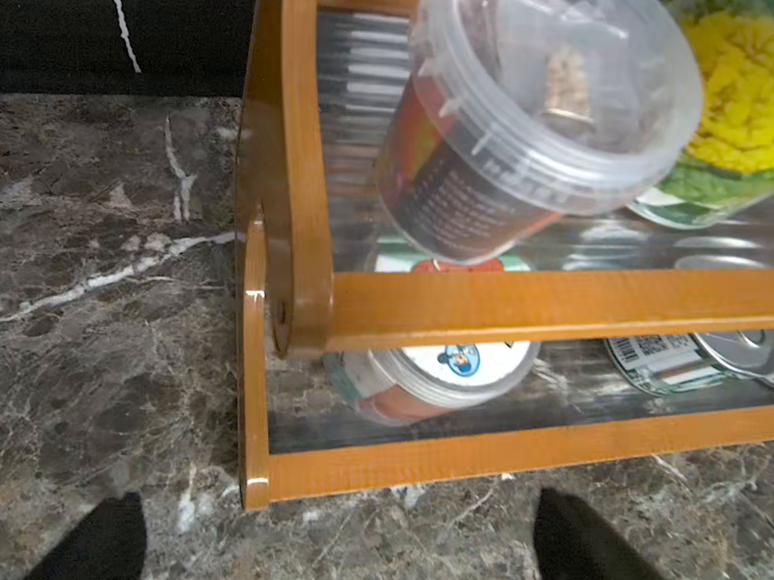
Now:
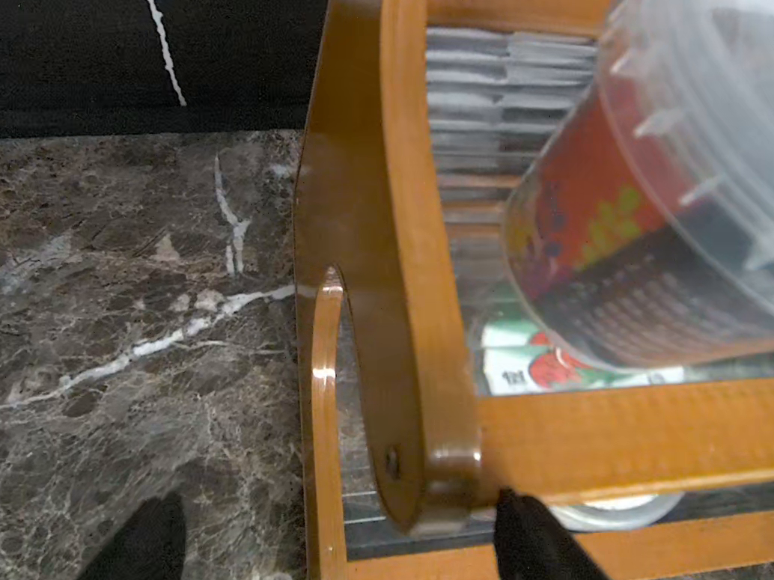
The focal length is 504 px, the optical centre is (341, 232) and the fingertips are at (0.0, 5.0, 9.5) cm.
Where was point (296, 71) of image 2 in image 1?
[241, 45]
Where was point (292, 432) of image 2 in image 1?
[228, 354]
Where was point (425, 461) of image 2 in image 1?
[293, 308]
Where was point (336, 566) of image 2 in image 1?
[259, 454]
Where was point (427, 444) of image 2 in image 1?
[295, 296]
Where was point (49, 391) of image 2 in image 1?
[10, 314]
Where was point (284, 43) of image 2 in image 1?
[231, 19]
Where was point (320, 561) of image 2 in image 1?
[245, 447]
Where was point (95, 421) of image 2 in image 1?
[52, 341]
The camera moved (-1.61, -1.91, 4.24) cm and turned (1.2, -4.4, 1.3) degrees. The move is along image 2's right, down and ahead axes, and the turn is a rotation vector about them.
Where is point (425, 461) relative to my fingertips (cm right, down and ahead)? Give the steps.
In image 1: (293, 308)
Lens distortion: small
Without the rotation = (293, 308) rotated by (-1.2, 4.4, -1.3) degrees = (334, 319)
Parallax in y = 319 - 461 = -142 px
Pixels from centre = 319 - 232 = 87 px
Depth = (focal length * move down - pixels from centre * move ahead) / parallax = (504 * (-1.91) - 87 * 4.24) / (-142) = (-962.64 - 368.88) / (-142) = -1331.52 / (-142) = 9.4 cm
Right of the camera ~ 1.6 cm
Down from the camera ~ 4.0 cm
Offset = (right, down, depth) - fingertips = (1.6, 4.0, 9.4) - (0.0, 5.0, 9.5) = (1.6, -1.0, -0.1) cm
Between the fingers? yes
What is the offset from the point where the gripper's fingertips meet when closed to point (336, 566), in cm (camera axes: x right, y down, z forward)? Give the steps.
In image 1: (259, 454)
Lens distortion: small
Without the rotation = (259, 454) rotated by (-1.2, 4.4, -1.3) degrees = (303, 466)
Parallax in y = 466 - 566 = -100 px
Pixels from centre = 466 - 232 = 234 px
Depth = (focal length * move down - pixels from centre * move ahead) / parallax = (504 * (-1.91) - 234 * 4.24) / (-100) = (-962.64 - 992.16) / (-100) = -1954.8 / (-100) = 19.5 cm
Right of the camera ~ -0.2 cm
Down from the camera ~ 12.1 cm
Offset = (right, down, depth) - fingertips = (-0.2, 12.1, 19.5) - (0.0, 5.0, 9.5) = (-0.2, 7.1, 10.0) cm
Between the fingers? no
